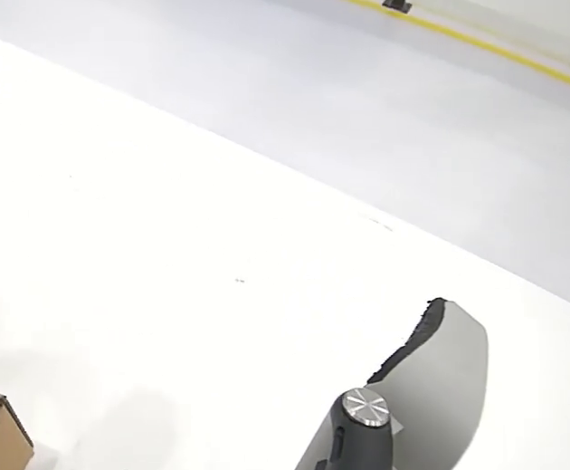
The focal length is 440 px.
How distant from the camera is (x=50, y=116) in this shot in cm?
40.7

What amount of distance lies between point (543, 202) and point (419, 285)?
1538mm

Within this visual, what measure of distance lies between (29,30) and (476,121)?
1859 mm

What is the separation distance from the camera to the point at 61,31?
1755mm

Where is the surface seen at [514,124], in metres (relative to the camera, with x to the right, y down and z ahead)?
(0.870, -0.412, 2.030)

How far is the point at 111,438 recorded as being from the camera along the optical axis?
0.234m

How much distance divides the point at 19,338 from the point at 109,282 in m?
0.075

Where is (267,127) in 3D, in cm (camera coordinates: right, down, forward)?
(-8.0, -35.9, 162.0)

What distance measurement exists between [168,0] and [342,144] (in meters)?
1.180

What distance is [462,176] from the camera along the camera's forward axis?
1707 millimetres

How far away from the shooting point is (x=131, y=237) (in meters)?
0.336

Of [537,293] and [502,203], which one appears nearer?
[537,293]

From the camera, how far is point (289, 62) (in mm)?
1939

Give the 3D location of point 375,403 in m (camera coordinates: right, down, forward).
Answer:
(0.015, 0.030, 0.080)

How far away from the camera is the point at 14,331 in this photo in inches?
10.08

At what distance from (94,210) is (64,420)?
0.582 ft

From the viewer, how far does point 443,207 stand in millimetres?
1573

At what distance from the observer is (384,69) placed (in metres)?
2.076

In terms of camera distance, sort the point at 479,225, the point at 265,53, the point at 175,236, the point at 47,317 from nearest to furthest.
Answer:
the point at 47,317, the point at 175,236, the point at 479,225, the point at 265,53

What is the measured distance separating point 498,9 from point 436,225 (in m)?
1.494

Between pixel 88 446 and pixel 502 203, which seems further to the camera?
pixel 502 203

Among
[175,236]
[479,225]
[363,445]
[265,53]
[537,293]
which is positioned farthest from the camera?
[265,53]

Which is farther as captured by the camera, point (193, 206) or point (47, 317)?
point (193, 206)
